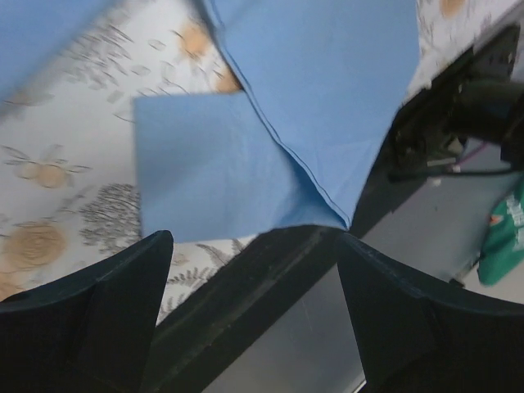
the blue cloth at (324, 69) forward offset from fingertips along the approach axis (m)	0.126
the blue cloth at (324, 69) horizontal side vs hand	right
